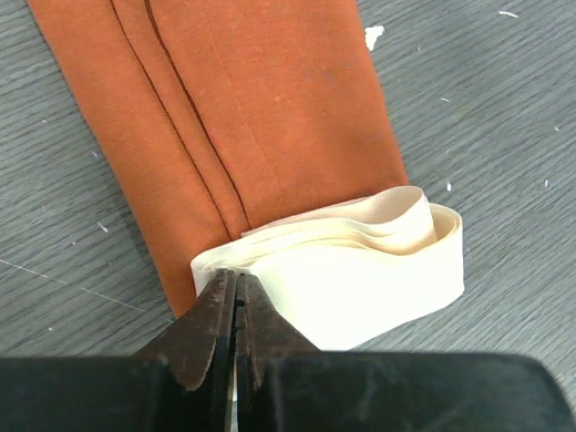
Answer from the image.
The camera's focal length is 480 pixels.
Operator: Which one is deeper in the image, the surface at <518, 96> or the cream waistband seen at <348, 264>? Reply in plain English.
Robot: The more distant is the surface at <518, 96>.
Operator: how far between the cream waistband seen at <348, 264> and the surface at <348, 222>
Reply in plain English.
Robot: The distance is about 1.3 centimetres.
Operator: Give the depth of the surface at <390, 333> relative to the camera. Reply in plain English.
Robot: About 17.6 centimetres.
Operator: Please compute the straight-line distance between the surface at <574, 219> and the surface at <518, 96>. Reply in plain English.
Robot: About 5.8 centimetres.
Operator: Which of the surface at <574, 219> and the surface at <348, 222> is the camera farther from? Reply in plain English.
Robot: That would be the surface at <574, 219>.
